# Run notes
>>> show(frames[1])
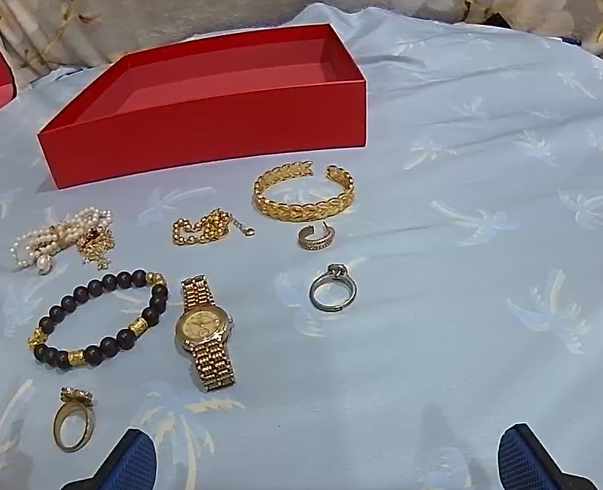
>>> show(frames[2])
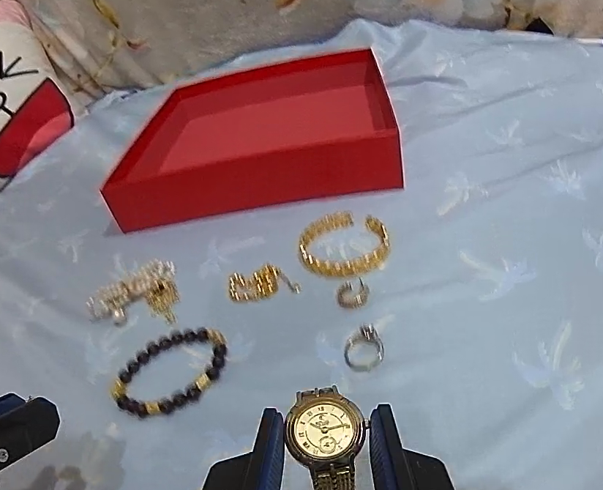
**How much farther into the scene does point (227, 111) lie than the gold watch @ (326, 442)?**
0.432 metres.

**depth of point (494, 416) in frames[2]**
Roughly 0.181 metres.

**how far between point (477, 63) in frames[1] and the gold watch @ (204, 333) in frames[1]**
About 0.429 metres.

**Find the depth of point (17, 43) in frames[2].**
Depth: 0.591 metres.

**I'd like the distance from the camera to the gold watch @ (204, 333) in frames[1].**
The camera is 0.176 metres from the gold watch @ (204, 333) in frames[1].

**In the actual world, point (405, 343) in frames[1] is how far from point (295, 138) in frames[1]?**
They're about 0.185 metres apart.

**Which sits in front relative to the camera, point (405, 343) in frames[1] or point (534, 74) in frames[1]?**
Point (405, 343) in frames[1], it seems.

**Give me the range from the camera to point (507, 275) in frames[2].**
Depth: 0.247 metres.

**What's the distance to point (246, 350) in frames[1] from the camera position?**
It's 0.175 metres away.

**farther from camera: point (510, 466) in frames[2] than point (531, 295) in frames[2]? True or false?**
false

